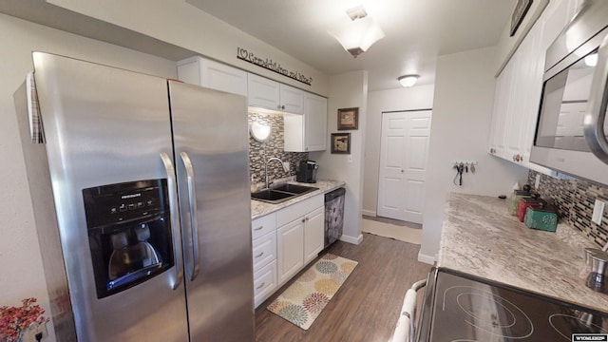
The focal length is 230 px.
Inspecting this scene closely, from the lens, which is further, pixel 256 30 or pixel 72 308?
pixel 256 30

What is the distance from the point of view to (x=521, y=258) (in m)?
1.14

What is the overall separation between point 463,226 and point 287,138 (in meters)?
2.13

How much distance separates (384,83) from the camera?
3.77 metres

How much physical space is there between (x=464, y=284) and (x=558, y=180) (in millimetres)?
1258

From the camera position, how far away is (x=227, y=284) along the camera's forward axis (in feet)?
4.58

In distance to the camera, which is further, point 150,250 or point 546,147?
point 150,250

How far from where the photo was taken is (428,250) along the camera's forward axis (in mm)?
2832

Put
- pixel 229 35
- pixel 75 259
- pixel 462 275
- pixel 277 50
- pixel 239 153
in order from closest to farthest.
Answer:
pixel 75 259, pixel 462 275, pixel 239 153, pixel 229 35, pixel 277 50

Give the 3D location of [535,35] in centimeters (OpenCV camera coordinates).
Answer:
(127, -74, 127)

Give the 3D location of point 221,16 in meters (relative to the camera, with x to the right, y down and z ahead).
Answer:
(-0.62, -1.17, 1.75)

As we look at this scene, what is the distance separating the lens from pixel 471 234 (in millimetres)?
1445

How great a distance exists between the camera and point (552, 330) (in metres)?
0.75

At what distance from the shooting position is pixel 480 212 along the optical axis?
6.19 feet

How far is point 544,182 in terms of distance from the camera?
1.79 m

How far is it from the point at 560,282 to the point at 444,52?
7.68 feet

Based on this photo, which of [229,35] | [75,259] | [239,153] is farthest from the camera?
[229,35]

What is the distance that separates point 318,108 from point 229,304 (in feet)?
8.20

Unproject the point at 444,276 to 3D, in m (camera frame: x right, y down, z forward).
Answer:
(0.63, 0.47, 1.04)

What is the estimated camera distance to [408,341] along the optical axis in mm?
699

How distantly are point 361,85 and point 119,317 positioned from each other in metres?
3.15

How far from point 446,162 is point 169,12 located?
2.88 m

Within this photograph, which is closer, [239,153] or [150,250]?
[150,250]
